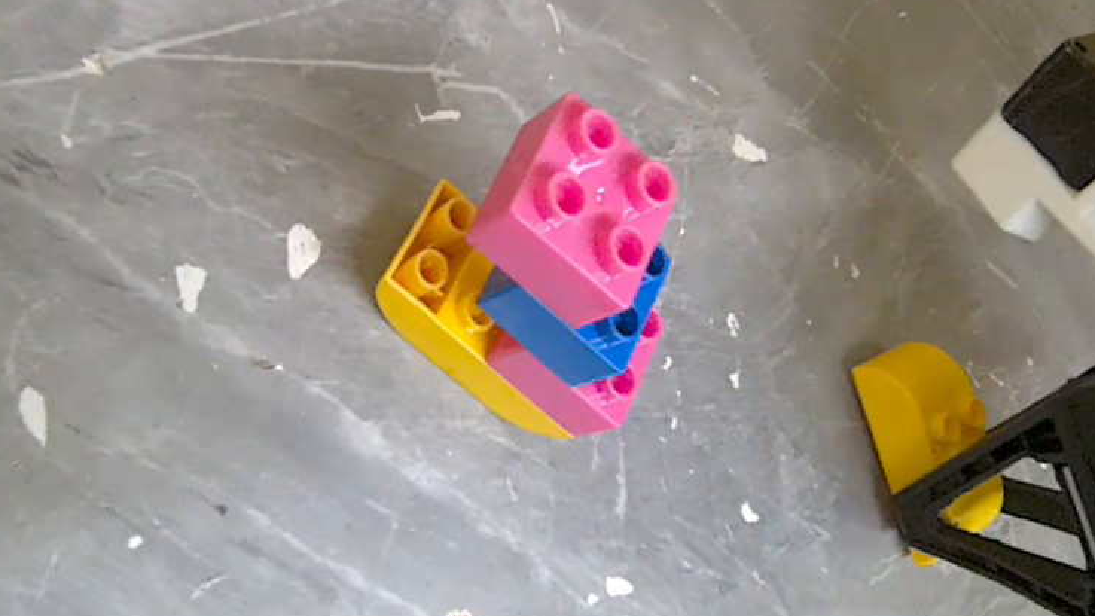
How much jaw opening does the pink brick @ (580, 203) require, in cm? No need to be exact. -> It measures about 3 centimeters.
